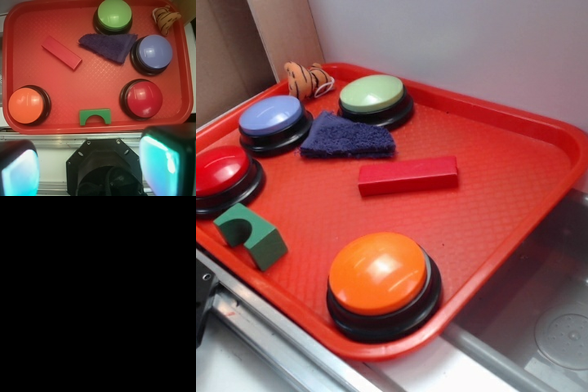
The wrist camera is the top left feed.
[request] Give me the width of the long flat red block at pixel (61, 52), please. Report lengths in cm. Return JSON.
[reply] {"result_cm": 3.1}
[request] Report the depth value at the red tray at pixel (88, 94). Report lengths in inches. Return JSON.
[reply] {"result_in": 11.6}
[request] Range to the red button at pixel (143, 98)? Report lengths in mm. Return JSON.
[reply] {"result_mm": 267}
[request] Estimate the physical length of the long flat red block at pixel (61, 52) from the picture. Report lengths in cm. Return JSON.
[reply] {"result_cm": 9.5}
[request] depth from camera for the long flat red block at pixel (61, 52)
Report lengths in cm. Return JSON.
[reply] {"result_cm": 28.9}
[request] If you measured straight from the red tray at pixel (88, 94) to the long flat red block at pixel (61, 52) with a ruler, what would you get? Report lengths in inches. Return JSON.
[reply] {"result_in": 4.2}
